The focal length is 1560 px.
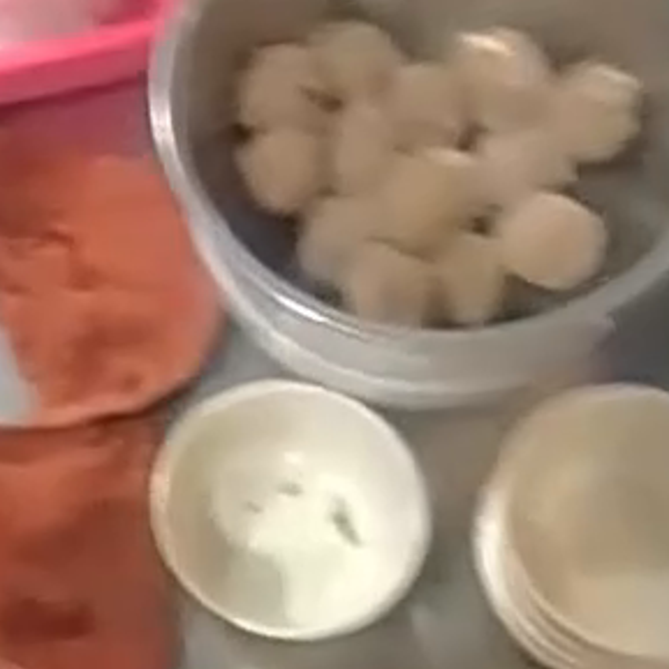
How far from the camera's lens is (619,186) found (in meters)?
0.599

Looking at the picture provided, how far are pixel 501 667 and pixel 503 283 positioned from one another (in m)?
0.141

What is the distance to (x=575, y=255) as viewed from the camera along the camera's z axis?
0.582m

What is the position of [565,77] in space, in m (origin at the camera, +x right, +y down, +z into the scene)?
(0.084, -0.094, 0.587)

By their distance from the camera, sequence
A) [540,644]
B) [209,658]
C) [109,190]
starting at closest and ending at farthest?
[540,644] → [209,658] → [109,190]

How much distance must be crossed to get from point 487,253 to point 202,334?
0.115 metres

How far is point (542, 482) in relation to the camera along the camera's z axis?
0.538 metres

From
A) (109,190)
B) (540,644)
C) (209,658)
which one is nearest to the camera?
(540,644)

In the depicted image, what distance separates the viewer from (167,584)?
56.2cm

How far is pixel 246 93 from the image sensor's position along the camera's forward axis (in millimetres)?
584

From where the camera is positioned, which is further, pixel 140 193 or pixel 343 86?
pixel 140 193

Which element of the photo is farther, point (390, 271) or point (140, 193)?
point (140, 193)

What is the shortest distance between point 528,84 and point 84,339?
191 millimetres

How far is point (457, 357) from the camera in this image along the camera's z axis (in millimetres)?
551

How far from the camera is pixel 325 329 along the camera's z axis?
55.6 centimetres

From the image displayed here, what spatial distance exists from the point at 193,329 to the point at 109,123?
0.402ft

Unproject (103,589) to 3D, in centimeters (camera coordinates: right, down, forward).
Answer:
(-8.4, 9.2, 55.9)

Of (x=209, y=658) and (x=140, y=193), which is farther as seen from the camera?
(x=140, y=193)

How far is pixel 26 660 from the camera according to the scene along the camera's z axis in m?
0.549

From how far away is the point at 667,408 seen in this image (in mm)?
540

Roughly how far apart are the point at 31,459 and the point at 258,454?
85 millimetres

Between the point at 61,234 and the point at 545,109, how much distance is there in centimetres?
19.7

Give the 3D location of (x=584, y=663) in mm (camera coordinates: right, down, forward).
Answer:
(81, 108, 519)
